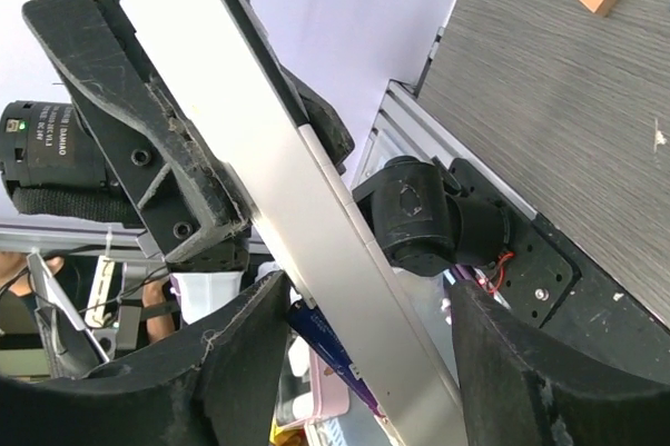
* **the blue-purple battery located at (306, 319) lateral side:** left
